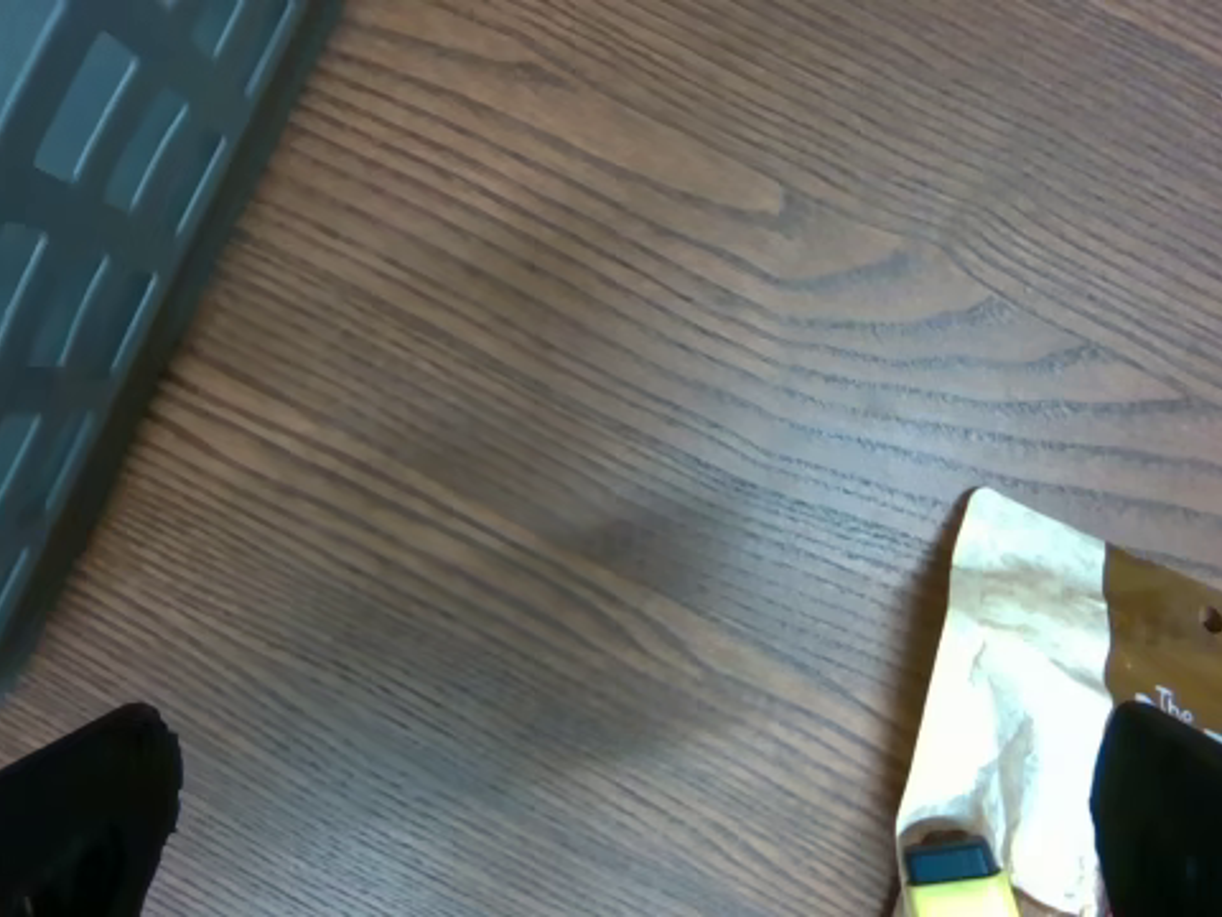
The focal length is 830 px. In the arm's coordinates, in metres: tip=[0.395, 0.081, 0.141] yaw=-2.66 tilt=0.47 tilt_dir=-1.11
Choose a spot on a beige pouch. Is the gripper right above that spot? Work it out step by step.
Beige pouch: at (1088, 632)
Going straight down, the gripper lands at: (612, 584)
Error right in the picture ≈ 0.131 m
Error up in the picture ≈ -0.011 m
Picture right, in the arm's axes = (cos(yaw), sin(yaw)) = (cos(-2.66), sin(-2.66)) = (-0.886, -0.463)
Picture up, in the arm's axes = (-sin(yaw), cos(yaw)) = (0.463, -0.886)
Move = error right * picture right + error up * picture up = 0.131 * (-0.886, -0.463) + (-0.011) * (0.463, -0.886) = (-0.121, -0.051) m
Goal = tip + move = (0.395, 0.081) + (-0.121, -0.051) = (0.274, 0.030) m
Length of the move = sqrt((-0.121)^2 + (-0.051)^2) = 0.131 m
Lined up (within 0.02 m)? 0.131 >= 0.02, so no
